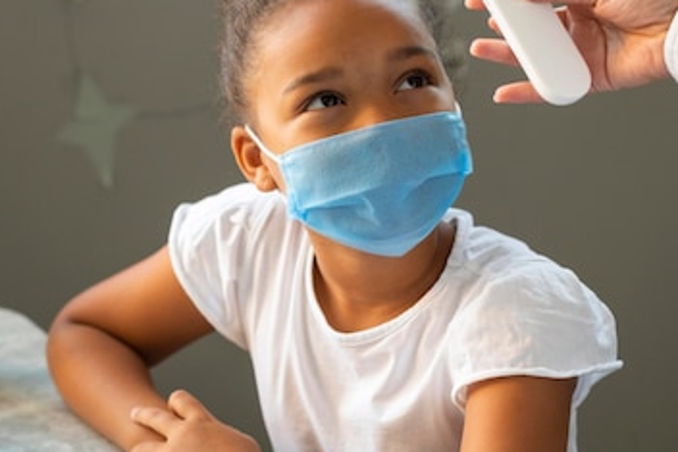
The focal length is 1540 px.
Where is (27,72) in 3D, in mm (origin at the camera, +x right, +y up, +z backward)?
(-395, 196, -1984)

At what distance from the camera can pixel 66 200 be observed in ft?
6.74

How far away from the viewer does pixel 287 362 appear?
1510mm

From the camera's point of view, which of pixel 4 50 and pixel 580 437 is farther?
pixel 580 437

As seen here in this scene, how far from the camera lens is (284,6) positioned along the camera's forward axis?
1.41m

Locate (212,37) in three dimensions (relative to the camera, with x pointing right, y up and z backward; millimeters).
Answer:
(-173, 259, -2129)

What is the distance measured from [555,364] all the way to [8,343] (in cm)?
69

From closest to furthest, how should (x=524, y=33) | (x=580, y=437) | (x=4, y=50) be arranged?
(x=524, y=33) → (x=4, y=50) → (x=580, y=437)

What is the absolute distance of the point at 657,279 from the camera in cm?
275

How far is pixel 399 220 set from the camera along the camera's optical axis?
1.35 m

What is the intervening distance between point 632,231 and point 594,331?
4.65 feet

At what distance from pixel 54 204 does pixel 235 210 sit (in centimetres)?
53

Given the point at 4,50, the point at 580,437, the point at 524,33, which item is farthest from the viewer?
the point at 580,437

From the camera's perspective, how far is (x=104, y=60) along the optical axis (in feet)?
6.69

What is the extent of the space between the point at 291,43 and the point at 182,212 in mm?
312

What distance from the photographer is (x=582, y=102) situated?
2.55m

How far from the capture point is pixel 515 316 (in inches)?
51.4

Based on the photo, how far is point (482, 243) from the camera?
1.44 m

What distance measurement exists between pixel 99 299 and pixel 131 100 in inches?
19.6

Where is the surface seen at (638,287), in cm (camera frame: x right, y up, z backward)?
(53, -11, -273)

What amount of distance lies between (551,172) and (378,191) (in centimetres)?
125

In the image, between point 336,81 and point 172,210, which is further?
point 172,210

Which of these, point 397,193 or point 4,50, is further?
point 4,50
